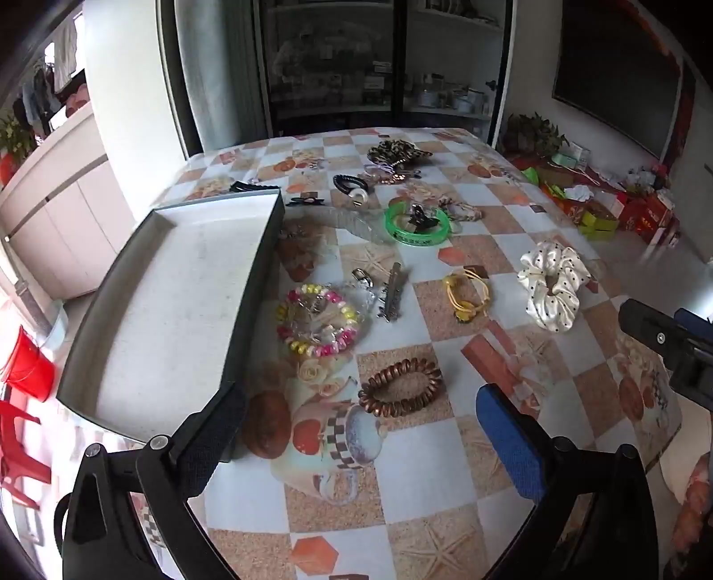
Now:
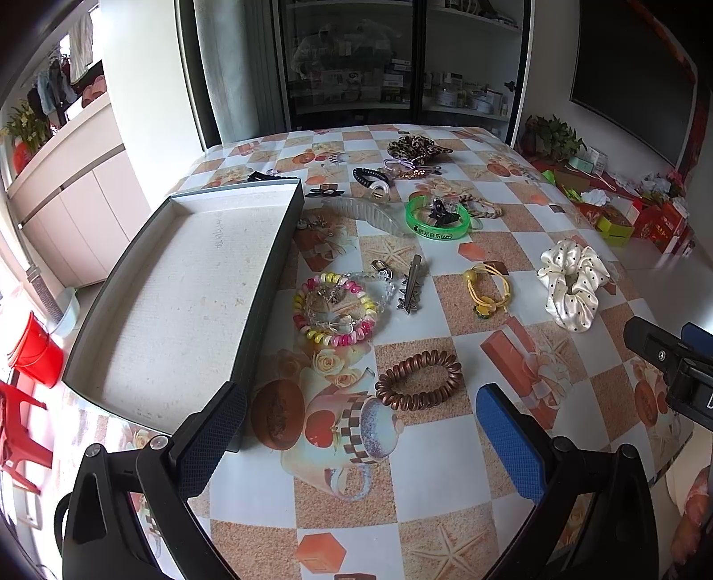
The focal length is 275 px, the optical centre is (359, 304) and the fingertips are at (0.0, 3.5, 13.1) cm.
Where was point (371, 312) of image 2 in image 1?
[352, 322]
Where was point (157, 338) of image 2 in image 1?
[146, 353]
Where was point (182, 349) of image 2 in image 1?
[170, 363]
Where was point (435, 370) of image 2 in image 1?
[415, 377]
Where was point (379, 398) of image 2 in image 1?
[362, 406]
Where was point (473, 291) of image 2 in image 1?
[453, 296]
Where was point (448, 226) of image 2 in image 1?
[427, 232]
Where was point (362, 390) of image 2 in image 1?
[345, 398]
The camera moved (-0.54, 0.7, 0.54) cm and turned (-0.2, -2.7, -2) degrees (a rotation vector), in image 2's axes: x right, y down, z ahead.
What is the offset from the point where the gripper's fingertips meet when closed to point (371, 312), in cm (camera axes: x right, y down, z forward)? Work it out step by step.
Same point in image 1: (352, 322)
Lens distortion: small
Corrected for the turn = (352, 322) rotated by (0.2, 2.7, 2) degrees = (364, 321)
Parallax in y = 321 - 312 = 9 px, too small to triangulate
Depth by eye ≈ 21.8 cm
Right of the camera = (x - centre x) · depth / focal length = (371 - 359) · 21.8 / 275 = 1.0 cm
Down from the camera = (y - centre y) · depth / focal length = (312 - 304) · 21.8 / 275 = 0.6 cm
From the fingertips = (right, down, depth) - fingertips = (1.0, 0.6, 21.8) - (0.0, 3.5, 13.1) = (1.0, -2.9, 8.7) cm
Would the fingertips close on that exact spot? no
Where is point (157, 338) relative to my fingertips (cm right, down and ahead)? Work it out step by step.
Same point in image 1: (146, 353)
Lens distortion: too large to triangulate
Depth by eye ≈ 20.7 cm
Right of the camera ≈ -19.1 cm
Down from the camera ≈ 3.2 cm
From the fingertips = (right, down, depth) - fingertips = (-19.1, 3.2, 20.7) - (0.0, 3.5, 13.1) = (-19.1, -0.3, 7.6) cm
Would the fingertips close on that exact spot? no
